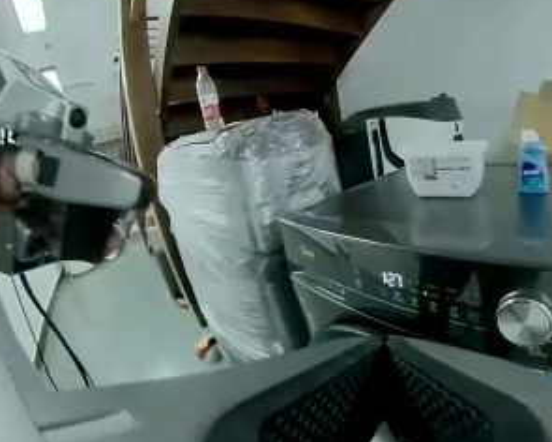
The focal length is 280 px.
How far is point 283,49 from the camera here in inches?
66.17

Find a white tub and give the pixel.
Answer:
(446, 165)

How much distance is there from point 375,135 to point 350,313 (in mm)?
1084

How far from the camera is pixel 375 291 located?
1.284 ft

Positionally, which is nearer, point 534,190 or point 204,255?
point 534,190

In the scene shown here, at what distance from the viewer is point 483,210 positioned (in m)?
0.354

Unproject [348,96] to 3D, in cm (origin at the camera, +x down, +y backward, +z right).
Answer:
(-99.4, -207.4, 52.7)

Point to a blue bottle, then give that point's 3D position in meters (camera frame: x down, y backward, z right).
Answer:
[534, 163], at (-0.095, -0.325, 0.417)

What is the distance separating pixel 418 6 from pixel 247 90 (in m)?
1.246

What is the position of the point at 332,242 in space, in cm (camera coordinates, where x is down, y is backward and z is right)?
(3.6, -45.5, 8.9)

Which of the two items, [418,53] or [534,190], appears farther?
[418,53]

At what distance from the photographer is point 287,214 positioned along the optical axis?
62.4 centimetres

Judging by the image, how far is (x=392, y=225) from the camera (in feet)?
1.330

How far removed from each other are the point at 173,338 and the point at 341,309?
1.624 metres

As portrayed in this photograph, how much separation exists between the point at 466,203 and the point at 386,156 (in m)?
0.963

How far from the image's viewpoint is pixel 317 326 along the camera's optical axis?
0.616 m

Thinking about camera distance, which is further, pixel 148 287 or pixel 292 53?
pixel 148 287

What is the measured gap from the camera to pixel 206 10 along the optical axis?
3.770 feet

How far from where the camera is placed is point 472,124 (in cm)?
135.5
